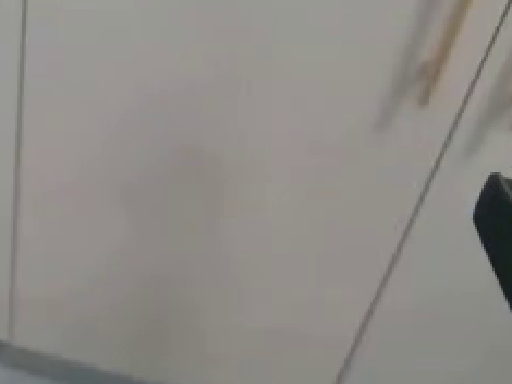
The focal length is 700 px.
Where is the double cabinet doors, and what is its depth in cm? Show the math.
Location: (343, 162)
Opposite edges: (25, 109), (447, 132)
Size in the image = √((447 − 25)² + (132 − 109)²) = 423 px
Real size ≈ 40.4 cm
Distance from the camera = focal length × real size ÷ size in the image = 700 × 40.4 ÷ 423 = 66.9 cm
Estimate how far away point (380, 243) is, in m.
0.71
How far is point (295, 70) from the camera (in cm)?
62.8
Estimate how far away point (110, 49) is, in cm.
64.9
